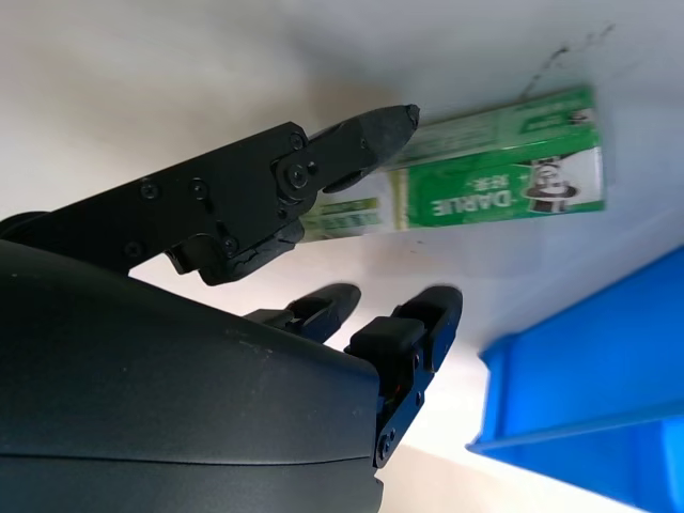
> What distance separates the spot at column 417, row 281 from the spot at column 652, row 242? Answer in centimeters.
11.5 centimeters
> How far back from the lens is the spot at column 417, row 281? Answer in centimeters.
24.6 centimeters
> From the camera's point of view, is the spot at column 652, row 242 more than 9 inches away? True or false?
False
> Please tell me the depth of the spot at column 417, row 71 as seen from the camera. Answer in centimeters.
14.4 centimeters
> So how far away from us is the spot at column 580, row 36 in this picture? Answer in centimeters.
12.4 centimeters
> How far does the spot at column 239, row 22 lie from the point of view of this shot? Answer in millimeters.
145 millimeters
